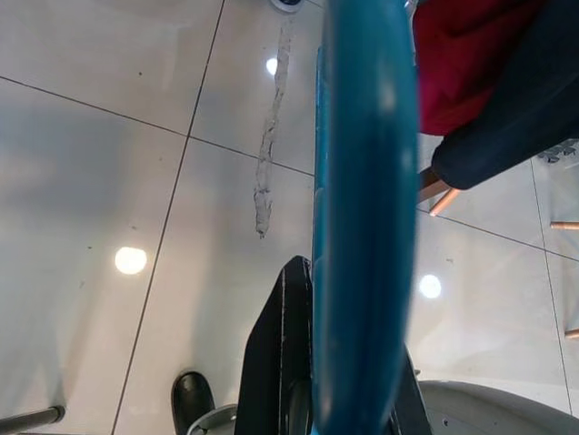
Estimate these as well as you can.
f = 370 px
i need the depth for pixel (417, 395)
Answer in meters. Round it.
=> 0.07m
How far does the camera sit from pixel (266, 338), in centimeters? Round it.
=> 8cm
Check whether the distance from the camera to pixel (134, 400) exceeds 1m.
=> No
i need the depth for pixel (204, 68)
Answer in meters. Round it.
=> 0.88m
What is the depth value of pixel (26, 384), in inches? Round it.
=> 23in
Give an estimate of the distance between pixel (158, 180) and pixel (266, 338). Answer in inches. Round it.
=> 29in
